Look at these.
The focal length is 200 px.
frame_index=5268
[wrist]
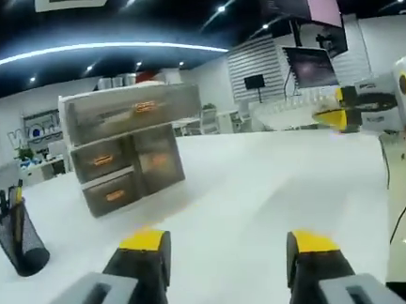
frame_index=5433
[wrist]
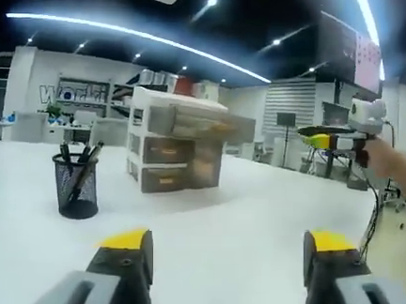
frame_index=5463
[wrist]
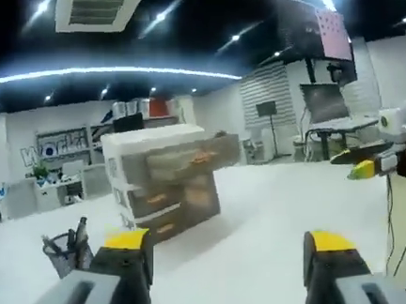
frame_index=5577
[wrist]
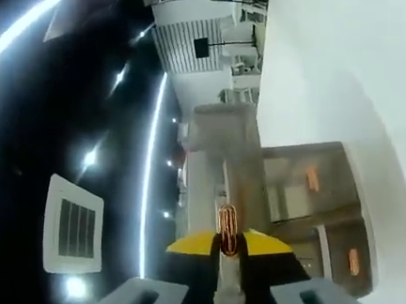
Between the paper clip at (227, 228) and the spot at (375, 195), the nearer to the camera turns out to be the paper clip at (227, 228).
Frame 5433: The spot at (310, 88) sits 455 cm from the camera.
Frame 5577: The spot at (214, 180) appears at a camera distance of 15 cm.
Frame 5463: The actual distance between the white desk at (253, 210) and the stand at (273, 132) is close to 496 cm.
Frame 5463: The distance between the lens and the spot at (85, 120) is 460 cm.
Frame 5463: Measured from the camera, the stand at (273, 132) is 508 cm away.
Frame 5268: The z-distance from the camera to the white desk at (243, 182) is 38 cm.
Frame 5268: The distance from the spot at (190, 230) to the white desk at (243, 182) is 17 cm.
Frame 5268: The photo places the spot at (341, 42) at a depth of 118 cm.
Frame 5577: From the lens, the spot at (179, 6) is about 375 cm away.
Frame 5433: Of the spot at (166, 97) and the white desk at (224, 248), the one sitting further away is the spot at (166, 97).
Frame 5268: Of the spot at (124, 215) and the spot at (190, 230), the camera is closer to the spot at (190, 230).
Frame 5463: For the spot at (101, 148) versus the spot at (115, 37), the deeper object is the spot at (101, 148).
